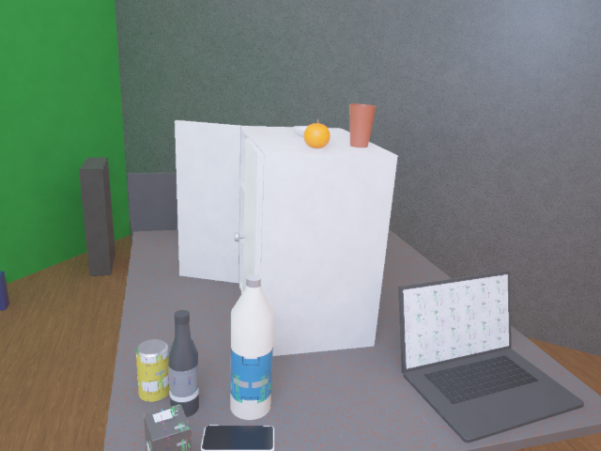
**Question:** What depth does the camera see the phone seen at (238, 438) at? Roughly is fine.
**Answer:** 38 in.

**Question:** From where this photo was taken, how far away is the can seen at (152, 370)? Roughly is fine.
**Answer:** 40 in.

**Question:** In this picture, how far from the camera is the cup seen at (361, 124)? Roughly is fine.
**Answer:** 46 in.

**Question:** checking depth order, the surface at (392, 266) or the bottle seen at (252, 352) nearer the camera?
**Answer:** The bottle seen at (252, 352).

